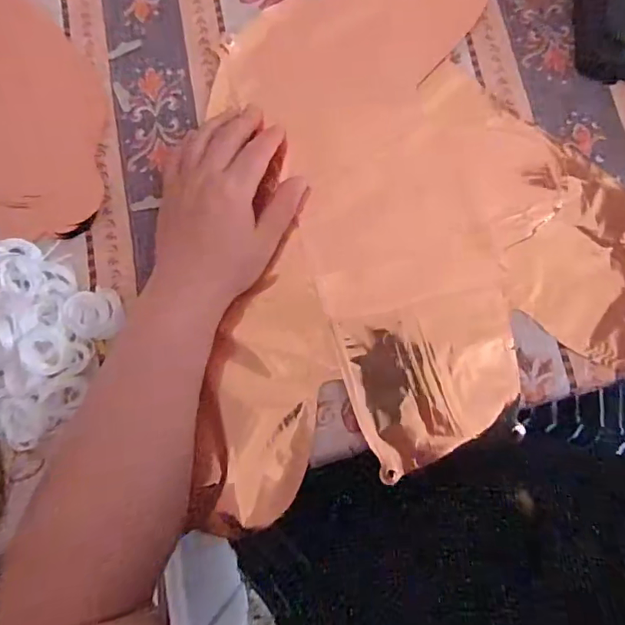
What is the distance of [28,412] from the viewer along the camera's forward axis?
348 mm

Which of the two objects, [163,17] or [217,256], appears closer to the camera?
[217,256]

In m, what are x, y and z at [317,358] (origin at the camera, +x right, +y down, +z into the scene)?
(0.005, 0.031, 0.348)

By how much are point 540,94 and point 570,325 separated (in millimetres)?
177

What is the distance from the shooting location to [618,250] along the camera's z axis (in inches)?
12.98

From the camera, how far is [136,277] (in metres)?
0.378

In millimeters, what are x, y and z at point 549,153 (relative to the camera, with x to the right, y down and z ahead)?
(175, -117, 344)

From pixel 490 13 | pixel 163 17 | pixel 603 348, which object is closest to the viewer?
pixel 603 348

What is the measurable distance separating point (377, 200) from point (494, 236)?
3.56 inches

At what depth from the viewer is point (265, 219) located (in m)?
0.352

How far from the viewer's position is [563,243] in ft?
1.101

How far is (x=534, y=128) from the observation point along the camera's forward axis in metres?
0.350

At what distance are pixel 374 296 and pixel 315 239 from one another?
0.198ft

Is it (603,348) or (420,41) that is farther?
(420,41)

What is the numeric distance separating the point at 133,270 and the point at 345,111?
199 millimetres

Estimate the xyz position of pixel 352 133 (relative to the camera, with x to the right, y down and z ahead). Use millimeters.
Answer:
(31, -139, 377)

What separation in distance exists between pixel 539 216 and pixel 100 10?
38.5cm

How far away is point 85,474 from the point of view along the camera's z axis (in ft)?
1.150

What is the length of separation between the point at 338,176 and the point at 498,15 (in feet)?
0.588

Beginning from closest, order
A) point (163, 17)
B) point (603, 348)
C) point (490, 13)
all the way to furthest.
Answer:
point (603, 348)
point (490, 13)
point (163, 17)

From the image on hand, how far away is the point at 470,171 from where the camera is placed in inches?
14.09

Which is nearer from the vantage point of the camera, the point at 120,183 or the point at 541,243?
the point at 541,243

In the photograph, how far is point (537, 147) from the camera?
1.138 ft
